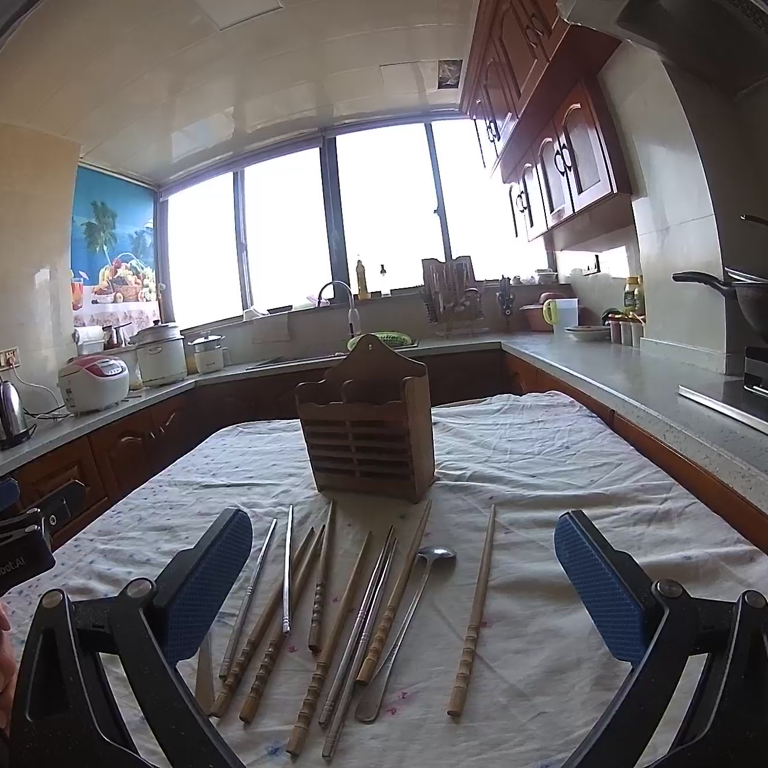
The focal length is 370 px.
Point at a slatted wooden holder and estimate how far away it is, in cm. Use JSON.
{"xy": [365, 419], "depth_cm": 39.2}
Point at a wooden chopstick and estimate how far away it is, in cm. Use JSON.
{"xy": [464, 673], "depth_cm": 17.1}
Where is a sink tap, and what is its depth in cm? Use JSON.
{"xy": [352, 313], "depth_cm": 203.1}
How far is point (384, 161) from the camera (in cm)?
209.6
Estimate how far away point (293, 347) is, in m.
2.230
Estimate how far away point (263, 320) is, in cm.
220.0
